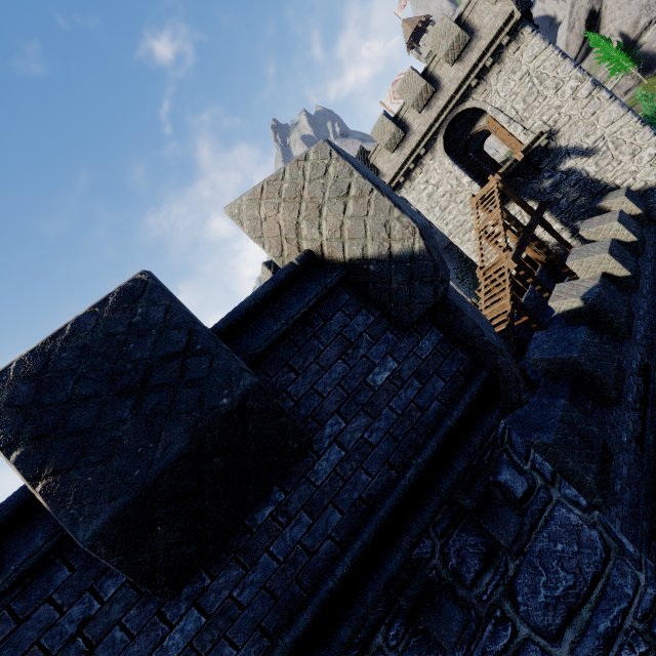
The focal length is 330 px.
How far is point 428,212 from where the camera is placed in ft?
72.0

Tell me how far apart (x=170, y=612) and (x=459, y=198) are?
23.0 metres

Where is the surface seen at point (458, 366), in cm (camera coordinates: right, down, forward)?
(128, 38, 321)

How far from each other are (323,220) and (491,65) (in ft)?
67.6

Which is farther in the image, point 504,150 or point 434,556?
point 504,150

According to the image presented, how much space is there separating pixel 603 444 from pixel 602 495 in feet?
3.69

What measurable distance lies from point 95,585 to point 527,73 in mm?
23729

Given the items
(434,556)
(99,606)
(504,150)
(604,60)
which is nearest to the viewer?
(99,606)

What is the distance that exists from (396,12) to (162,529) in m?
108

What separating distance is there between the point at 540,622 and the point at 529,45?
22.7 metres

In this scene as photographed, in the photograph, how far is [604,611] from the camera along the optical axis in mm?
3291

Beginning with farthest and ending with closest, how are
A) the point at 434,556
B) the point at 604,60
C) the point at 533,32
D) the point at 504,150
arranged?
the point at 504,150, the point at 604,60, the point at 533,32, the point at 434,556

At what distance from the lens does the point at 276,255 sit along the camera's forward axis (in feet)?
11.3

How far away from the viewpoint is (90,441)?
2.03 metres

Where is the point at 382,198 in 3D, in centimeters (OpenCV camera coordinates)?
(49, -116, 292)

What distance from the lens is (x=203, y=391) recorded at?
2.23 meters

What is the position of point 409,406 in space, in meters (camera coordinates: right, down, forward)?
(0.75, 0.72, 3.01)

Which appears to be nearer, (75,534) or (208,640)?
(75,534)

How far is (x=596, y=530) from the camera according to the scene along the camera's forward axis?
11.6ft

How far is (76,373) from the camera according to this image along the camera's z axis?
212cm

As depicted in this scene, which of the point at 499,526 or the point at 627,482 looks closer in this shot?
the point at 499,526

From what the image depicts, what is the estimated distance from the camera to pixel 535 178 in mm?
18391

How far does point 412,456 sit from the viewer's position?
2891mm
